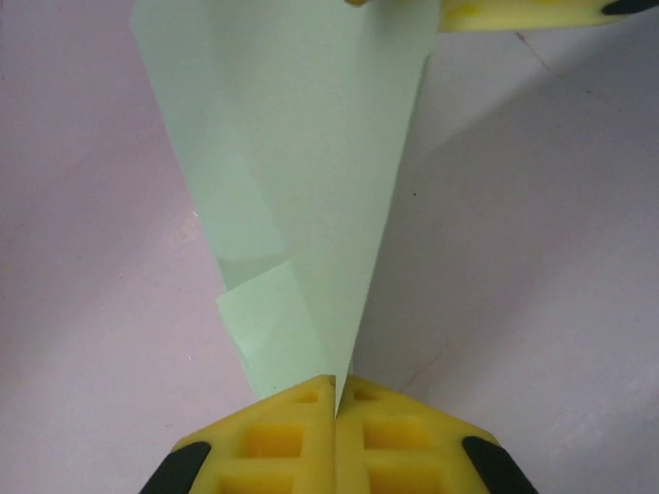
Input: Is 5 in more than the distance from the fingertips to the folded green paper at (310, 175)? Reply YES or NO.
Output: YES.
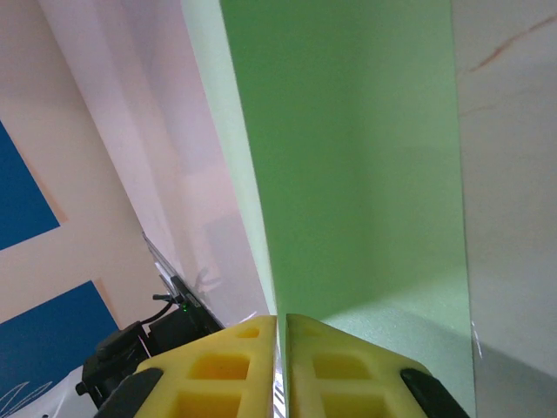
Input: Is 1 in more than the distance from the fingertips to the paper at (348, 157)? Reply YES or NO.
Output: NO.
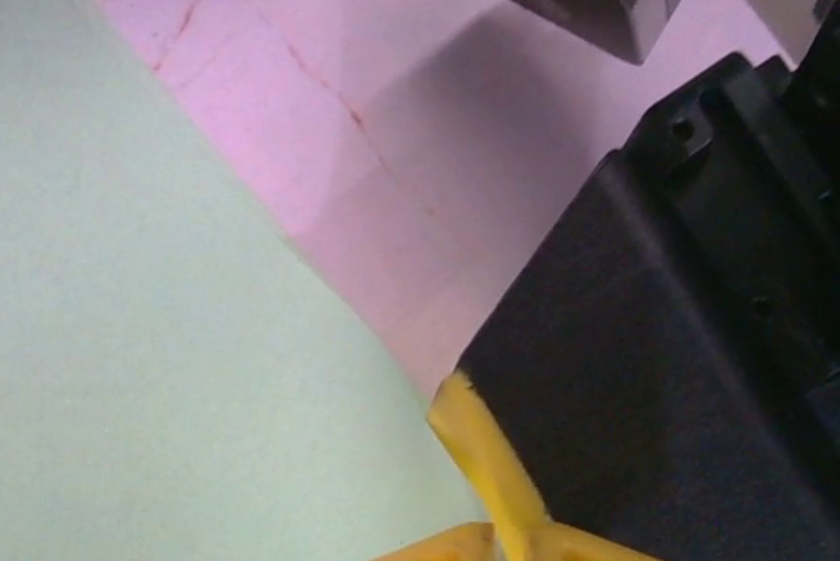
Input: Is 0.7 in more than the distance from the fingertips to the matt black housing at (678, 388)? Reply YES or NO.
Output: NO.
